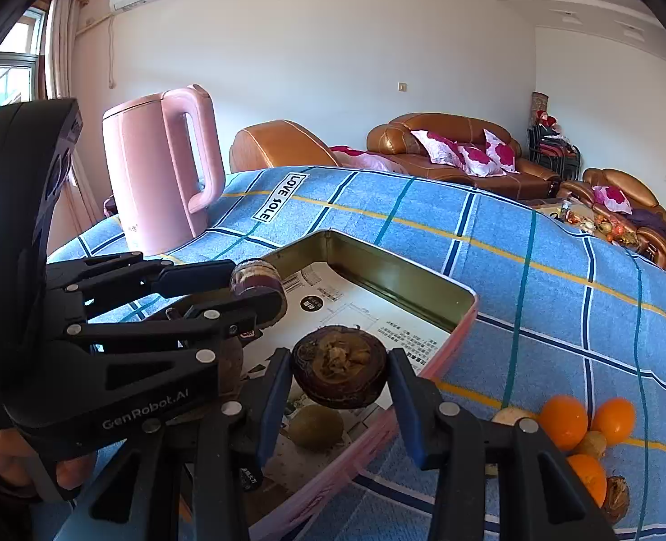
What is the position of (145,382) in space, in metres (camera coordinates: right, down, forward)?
(-0.056, 0.032, 0.063)

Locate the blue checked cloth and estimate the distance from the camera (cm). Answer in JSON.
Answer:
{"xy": [537, 289], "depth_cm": 21.2}

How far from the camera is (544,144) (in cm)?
248.9

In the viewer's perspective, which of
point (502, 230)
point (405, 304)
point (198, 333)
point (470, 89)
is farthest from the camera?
point (470, 89)

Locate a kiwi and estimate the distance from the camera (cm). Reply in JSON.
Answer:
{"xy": [315, 425], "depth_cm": 12.4}

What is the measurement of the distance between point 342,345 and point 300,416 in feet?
0.177

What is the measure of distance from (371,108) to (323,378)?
2.604 meters

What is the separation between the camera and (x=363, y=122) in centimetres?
224.4

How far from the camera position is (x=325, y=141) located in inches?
87.36

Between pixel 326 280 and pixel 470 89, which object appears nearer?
pixel 326 280

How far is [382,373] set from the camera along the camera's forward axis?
0.338 ft

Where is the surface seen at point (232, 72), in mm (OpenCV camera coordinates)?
(-773, -1530, 1628)

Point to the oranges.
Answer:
[564,422]

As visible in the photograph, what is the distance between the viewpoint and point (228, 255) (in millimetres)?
303

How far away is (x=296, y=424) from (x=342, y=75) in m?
2.526

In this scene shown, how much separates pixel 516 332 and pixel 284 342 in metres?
0.189

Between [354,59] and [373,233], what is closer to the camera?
[373,233]

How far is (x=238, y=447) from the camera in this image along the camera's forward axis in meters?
0.060

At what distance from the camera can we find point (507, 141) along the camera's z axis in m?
2.493

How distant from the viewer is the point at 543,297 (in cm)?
20.7
